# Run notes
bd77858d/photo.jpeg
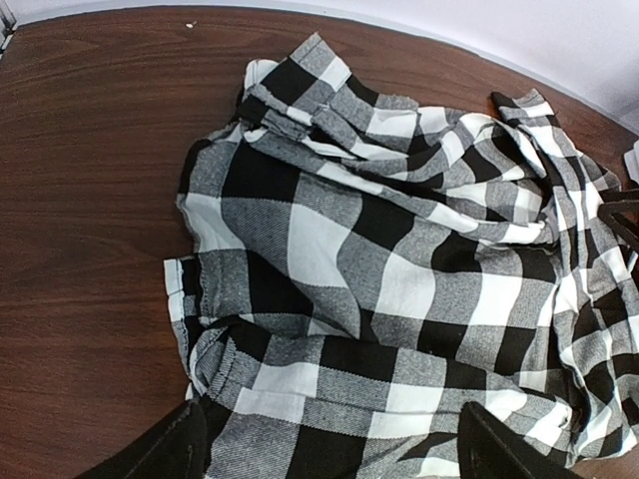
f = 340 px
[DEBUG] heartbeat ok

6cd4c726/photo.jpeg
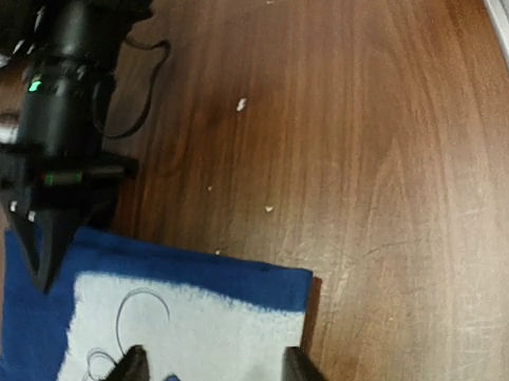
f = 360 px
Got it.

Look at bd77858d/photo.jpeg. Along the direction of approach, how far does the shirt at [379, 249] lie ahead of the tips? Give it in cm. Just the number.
12.1
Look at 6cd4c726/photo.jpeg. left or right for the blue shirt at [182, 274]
left
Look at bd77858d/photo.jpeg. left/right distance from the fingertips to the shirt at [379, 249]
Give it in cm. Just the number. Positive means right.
2.9
